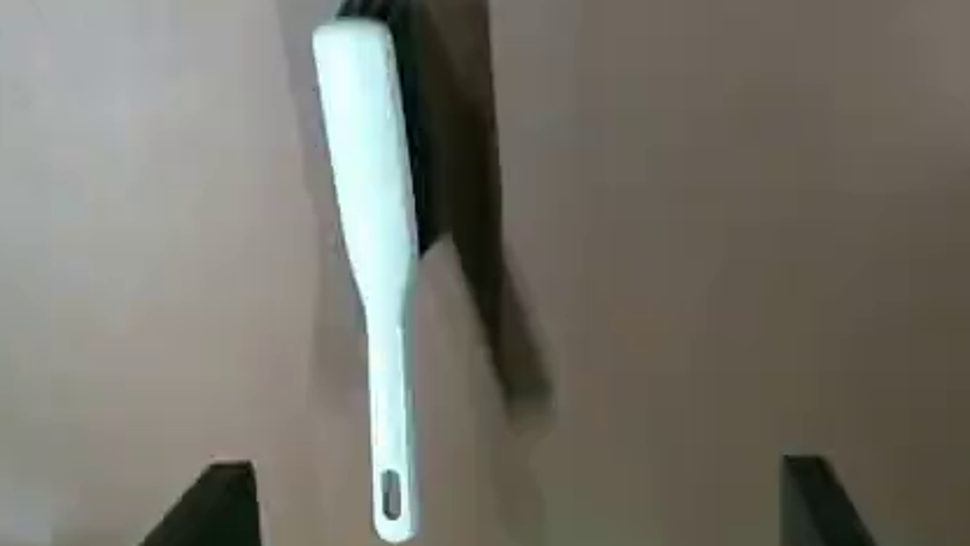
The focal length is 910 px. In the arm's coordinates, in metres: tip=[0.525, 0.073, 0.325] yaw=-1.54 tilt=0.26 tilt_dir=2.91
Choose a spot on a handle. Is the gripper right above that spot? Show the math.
Handle: pixel (395, 472)
Spot straight below the gripper: (603, 27)
Error right in the picture ≈ -0.106 m
Error up in the picture ≈ -0.214 m
Picture right, in the arm's axes = (cos(yaw), sin(yaw)) = (cos(-1.54), sin(-1.54)) = (0.031, -1.000)
Picture up, in the arm's axes = (-sin(yaw), cos(yaw)) = (1.000, 0.031)
Move = error right · picture right + error up · picture up = -0.106 · (0.031, -1.000) + (-0.214) · (1.000, 0.031) = (-0.217, 0.099) m
Goal = tip + move = (0.525, 0.073) + (-0.217, 0.099) = (0.308, 0.172) m
Distance to move = √((-0.217)² + 0.099²) = 0.239 m
Lined up (within 0.02 m)? 0.239 ≥ 0.02, so no
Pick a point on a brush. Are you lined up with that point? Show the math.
Brush: pixel (364, 47)
Spot straight below the gripper: (603, 27)
Error right in the picture ≈ -0.109 m
Error up in the picture ≈ 0.003 m
Picture right, in the arm's axes = (cos(yaw), sin(yaw)) = (cos(-1.54), sin(-1.54)) = (0.031, -1.000)
Picture up, in the arm's axes = (-sin(yaw), cos(yaw)) = (1.000, 0.031)
Move = error right · picture right + error up · picture up = -0.109 · (0.031, -1.000) + 0.003 · (1.000, 0.031) = (0.000, 0.109) m
Goal = tip + move = (0.525, 0.073) + (0.000, 0.109) = (0.525, 0.182) m
Distance to move = √(0.000² + 0.109²) = 0.109 m
Lined up (within 0.02 m)? 0.109 ≥ 0.02, so no
